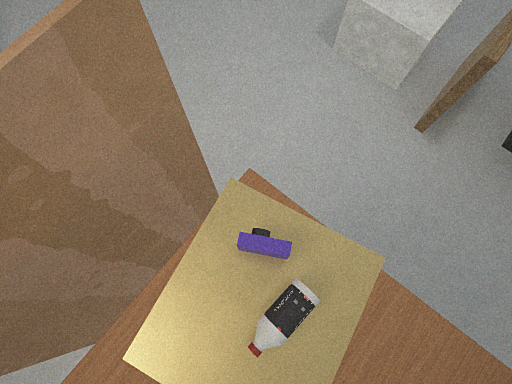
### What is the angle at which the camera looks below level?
about 74°

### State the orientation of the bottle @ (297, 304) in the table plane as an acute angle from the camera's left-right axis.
about 46°

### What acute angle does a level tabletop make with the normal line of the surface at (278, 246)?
about 90°

